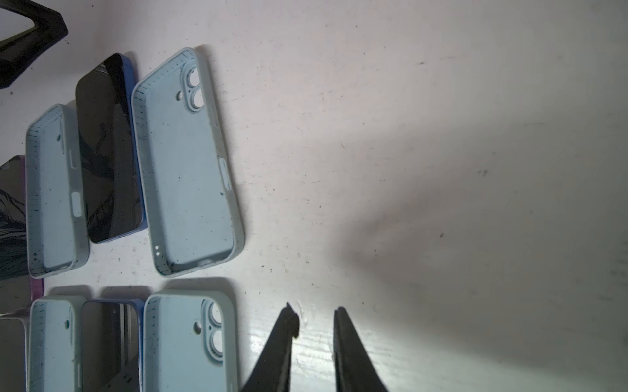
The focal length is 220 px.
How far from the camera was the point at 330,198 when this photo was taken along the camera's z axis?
0.433 ft

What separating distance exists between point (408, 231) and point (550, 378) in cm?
8.0

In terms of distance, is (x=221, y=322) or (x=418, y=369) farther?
(x=221, y=322)

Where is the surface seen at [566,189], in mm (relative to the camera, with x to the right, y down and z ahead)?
(113, -1, 98)

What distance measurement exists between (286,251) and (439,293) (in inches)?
3.39

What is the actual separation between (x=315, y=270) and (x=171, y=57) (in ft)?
0.636

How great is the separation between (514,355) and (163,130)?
25.7 cm

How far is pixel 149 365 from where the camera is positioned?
159mm

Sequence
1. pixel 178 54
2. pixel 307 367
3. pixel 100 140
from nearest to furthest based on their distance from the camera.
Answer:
pixel 307 367
pixel 178 54
pixel 100 140

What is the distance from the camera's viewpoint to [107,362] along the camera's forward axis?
0.563 feet

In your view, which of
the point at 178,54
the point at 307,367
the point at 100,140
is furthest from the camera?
the point at 100,140

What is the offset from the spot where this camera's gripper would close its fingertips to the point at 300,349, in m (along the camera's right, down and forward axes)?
(-0.006, 0.037, 0.037)

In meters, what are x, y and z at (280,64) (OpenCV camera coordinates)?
(-0.022, -0.082, 0.150)

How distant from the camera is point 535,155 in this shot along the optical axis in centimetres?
10.3

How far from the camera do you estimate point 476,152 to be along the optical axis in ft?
0.361

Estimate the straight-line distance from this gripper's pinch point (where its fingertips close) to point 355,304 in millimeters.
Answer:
39

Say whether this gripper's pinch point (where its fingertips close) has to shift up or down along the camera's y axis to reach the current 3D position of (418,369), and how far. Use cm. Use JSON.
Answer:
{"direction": "down", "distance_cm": 3.3}

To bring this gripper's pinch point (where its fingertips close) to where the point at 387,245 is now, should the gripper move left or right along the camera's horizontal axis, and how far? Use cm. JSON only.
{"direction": "right", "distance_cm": 4.1}

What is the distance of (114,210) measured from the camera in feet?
0.613

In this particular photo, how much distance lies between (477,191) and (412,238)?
1.48 inches

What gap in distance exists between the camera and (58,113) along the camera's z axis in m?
0.231

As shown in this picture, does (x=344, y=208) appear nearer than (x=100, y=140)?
Yes

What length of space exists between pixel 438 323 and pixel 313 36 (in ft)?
0.563

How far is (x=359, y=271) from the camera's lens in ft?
0.406

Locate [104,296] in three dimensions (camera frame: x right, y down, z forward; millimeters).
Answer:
(-180, 84, 190)

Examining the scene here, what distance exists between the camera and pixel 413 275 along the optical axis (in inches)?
4.53

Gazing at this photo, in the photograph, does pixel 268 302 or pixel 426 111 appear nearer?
pixel 426 111
